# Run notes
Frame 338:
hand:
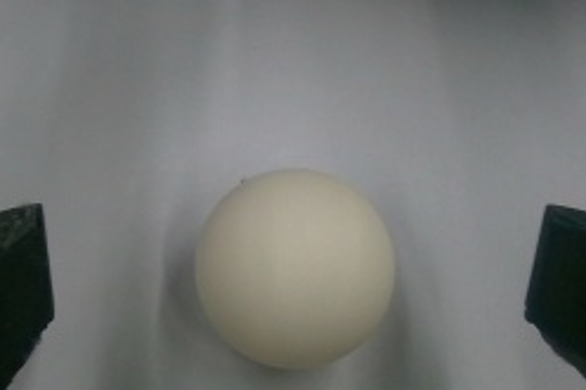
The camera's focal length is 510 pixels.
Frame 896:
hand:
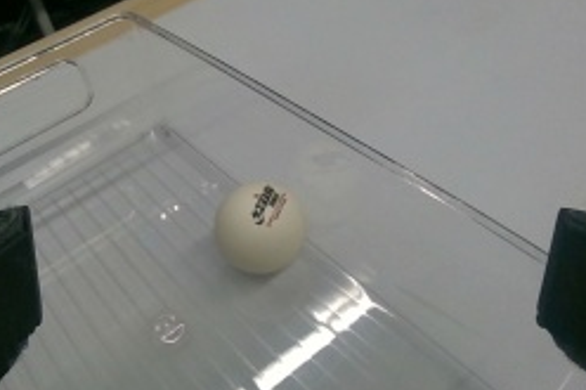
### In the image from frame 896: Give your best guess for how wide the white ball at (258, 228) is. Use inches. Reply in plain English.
My estimate is 1.5in.

